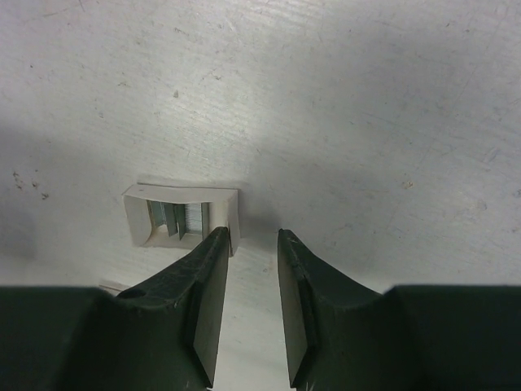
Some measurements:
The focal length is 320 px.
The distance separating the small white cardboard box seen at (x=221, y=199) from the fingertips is 2.1 cm.
